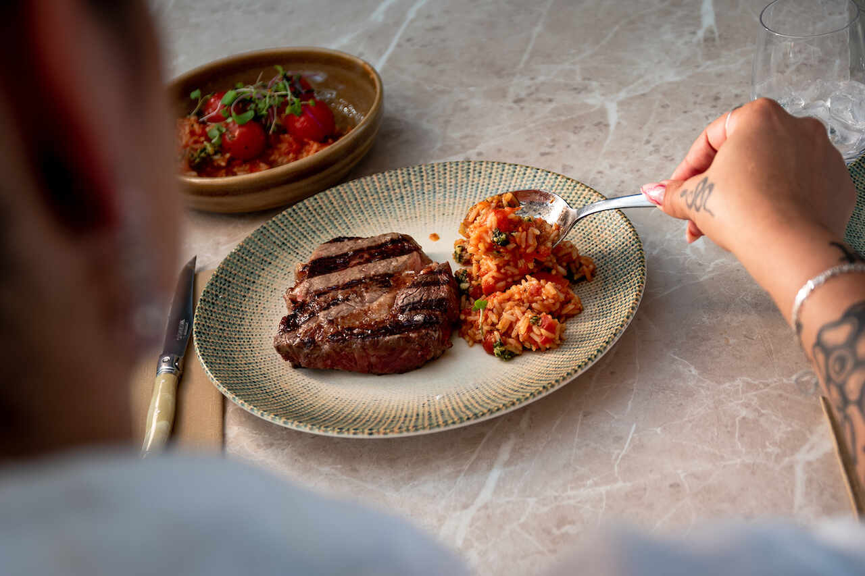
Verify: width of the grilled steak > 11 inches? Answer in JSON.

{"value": false}

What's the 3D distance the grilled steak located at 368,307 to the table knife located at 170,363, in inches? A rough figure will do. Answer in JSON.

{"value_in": 5}

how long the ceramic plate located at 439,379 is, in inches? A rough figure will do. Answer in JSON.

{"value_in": 11}

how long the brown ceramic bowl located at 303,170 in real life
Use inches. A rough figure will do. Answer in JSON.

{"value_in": 7}

